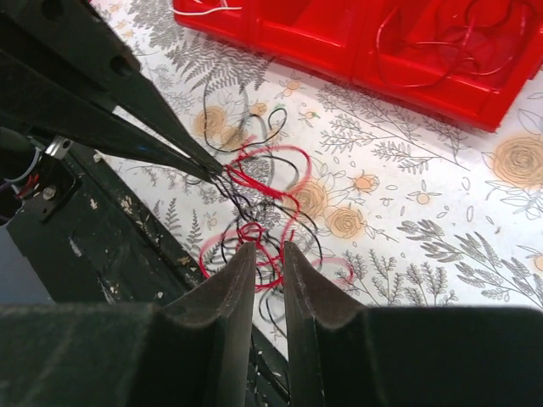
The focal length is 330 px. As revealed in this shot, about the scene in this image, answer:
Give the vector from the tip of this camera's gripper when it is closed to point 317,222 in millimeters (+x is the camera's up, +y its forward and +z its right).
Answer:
(6, 139, 41)

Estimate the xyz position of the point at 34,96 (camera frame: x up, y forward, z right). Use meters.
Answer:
(0.043, 0.127, -0.092)

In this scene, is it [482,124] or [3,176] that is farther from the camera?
[3,176]

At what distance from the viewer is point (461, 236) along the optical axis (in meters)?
0.248

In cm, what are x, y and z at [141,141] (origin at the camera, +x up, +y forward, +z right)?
(3.3, 16.4, -6.4)

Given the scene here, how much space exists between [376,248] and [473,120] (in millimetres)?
119

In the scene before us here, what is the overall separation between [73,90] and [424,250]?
0.245 meters

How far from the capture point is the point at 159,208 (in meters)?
0.351

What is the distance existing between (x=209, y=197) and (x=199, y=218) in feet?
0.073

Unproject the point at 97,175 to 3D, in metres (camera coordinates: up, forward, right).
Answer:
(0.038, 0.404, -0.213)

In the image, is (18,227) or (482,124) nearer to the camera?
(482,124)

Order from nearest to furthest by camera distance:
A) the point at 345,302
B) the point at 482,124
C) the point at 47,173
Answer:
the point at 345,302 → the point at 482,124 → the point at 47,173

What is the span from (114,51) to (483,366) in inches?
6.43

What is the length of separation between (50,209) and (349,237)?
14.04 inches

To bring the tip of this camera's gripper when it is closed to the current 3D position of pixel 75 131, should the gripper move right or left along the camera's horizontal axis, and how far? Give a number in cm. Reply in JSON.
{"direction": "left", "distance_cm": 8.4}

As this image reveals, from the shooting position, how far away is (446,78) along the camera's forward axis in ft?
0.795

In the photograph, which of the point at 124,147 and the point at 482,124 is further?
the point at 482,124

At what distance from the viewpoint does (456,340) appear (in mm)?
32

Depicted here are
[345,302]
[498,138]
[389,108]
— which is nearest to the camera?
[345,302]

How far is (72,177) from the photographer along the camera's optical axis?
40.5 centimetres

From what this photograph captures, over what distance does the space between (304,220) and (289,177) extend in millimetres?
44

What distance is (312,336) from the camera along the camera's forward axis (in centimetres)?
4.3

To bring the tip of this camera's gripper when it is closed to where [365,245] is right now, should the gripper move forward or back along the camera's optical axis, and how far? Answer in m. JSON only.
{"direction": "forward", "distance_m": 0.120}

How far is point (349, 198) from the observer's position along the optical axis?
285 mm

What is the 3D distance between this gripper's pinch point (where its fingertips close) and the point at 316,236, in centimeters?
14.1

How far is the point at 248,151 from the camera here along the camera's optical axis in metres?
0.336

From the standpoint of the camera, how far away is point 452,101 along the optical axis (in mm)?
246
